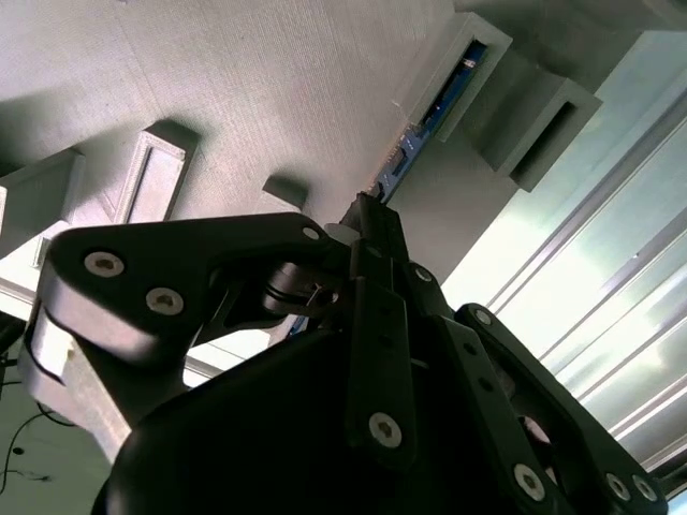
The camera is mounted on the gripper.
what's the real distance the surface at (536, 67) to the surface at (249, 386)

14.4cm

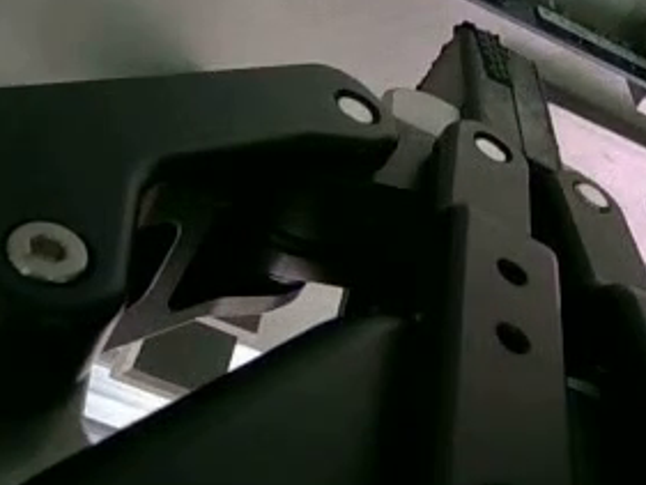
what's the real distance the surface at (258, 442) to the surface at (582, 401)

3.8cm

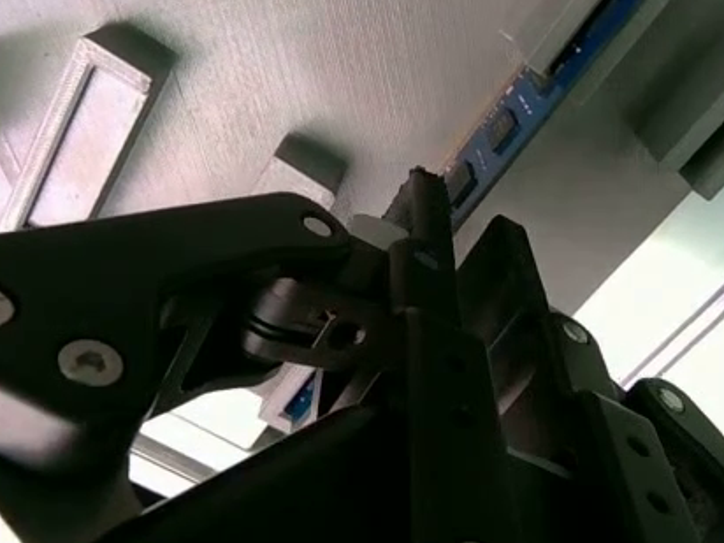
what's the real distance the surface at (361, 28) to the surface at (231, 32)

2.9cm

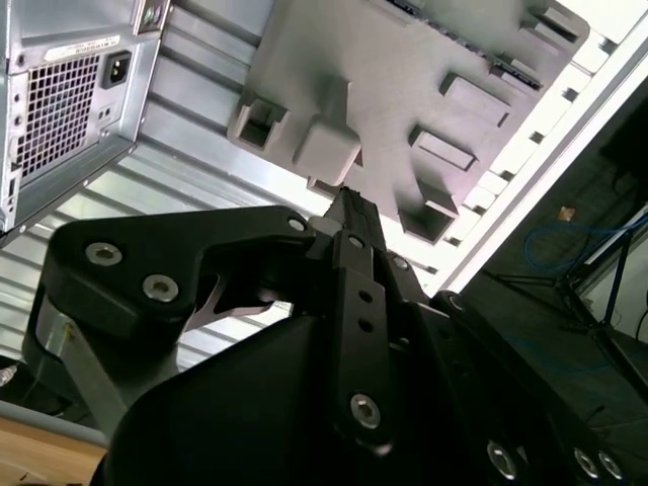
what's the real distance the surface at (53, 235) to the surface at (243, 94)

28.1cm

